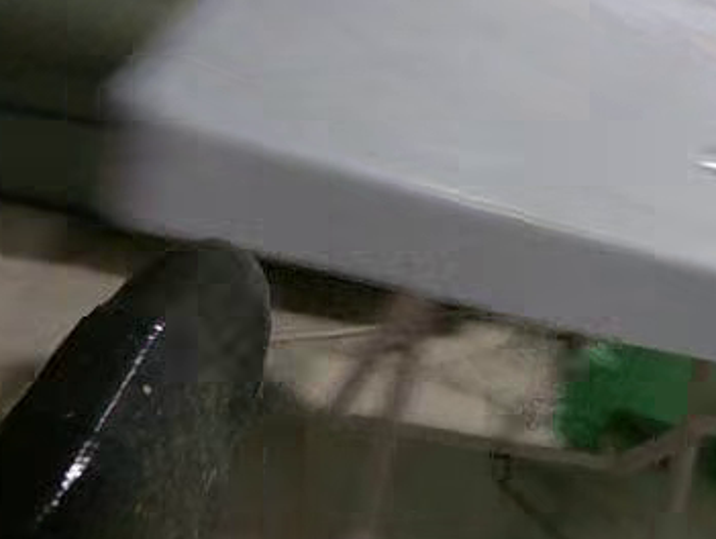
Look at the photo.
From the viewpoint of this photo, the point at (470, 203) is 283 mm away.
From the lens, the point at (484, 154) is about 325 mm away.
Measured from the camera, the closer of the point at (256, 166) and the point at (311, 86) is the point at (256, 166).
